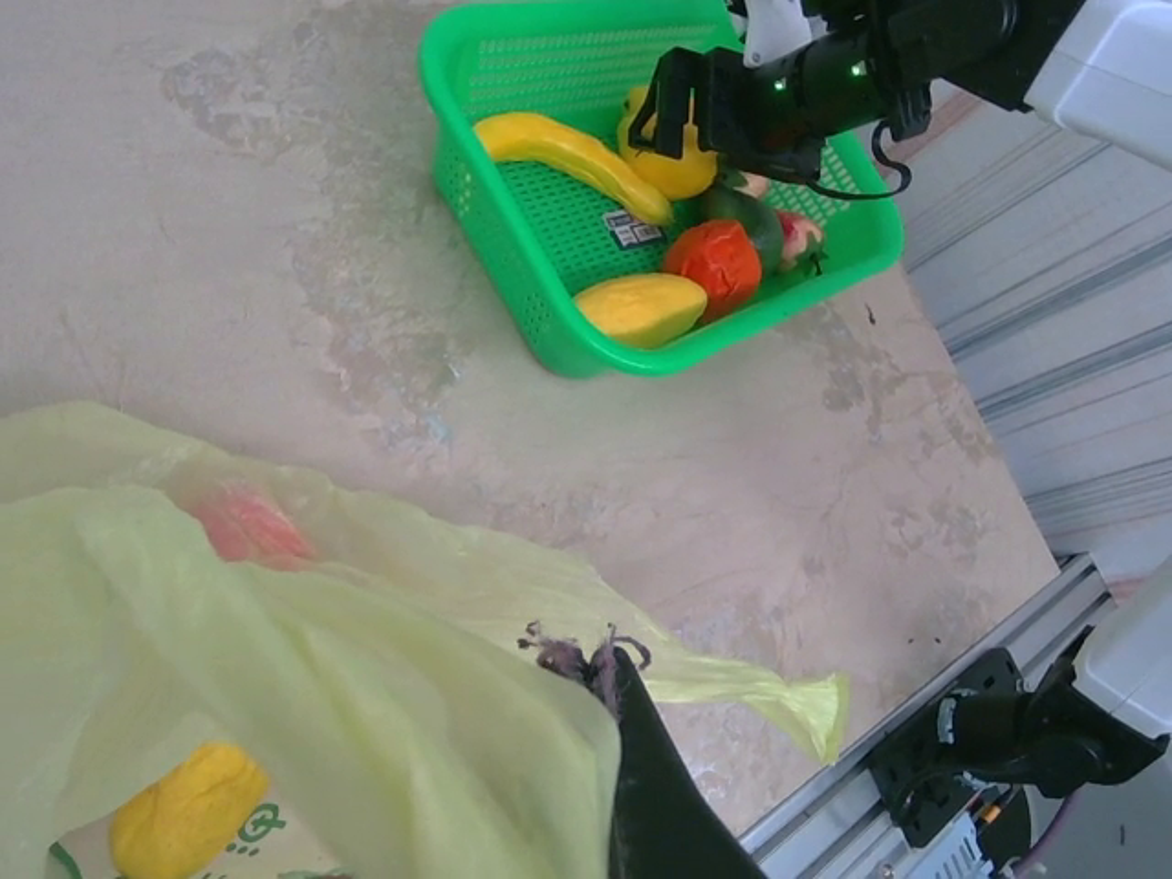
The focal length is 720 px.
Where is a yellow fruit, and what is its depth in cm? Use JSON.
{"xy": [510, 136], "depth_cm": 50.8}
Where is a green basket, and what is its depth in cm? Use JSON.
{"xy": [563, 59], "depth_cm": 51.7}
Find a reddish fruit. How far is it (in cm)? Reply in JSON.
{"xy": [715, 255], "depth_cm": 51.5}
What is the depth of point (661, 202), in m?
0.566
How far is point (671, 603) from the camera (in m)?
0.478
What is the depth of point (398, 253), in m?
0.471
